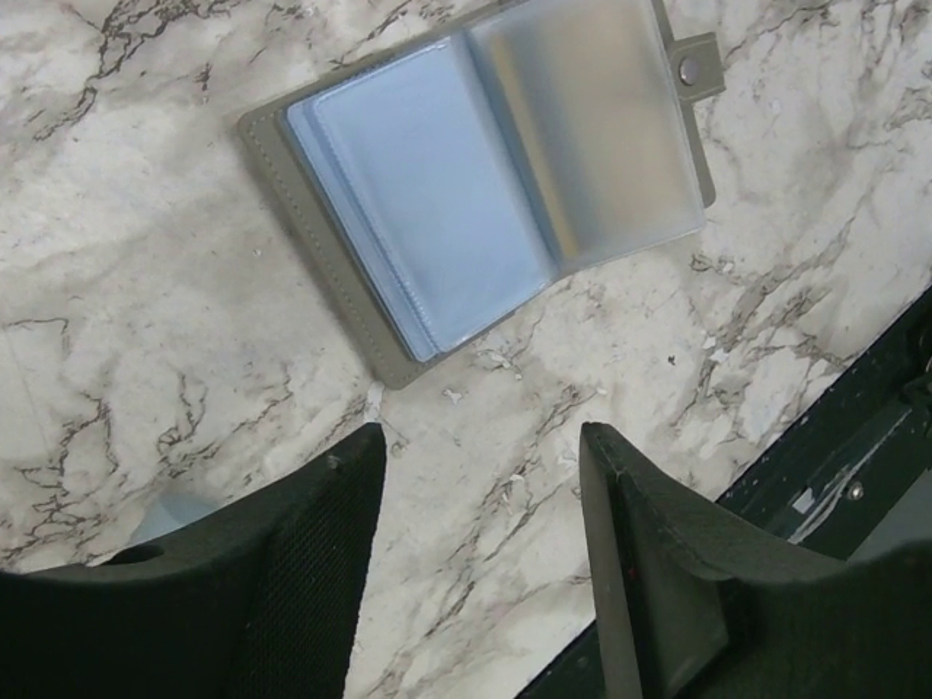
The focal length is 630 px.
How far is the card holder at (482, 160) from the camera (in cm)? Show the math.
Real size ≈ 16.0 cm
Opposite edges: (313, 256), (714, 41)
Size in pixels = √((714 - 313)² + (256 - 41)²) = 455 px
Distance = focal length × real size / size in pixels = 630 × 16.0 / 455 = 22.2 cm
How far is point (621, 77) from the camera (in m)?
0.218
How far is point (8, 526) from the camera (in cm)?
18.9
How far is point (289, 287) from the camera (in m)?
0.213
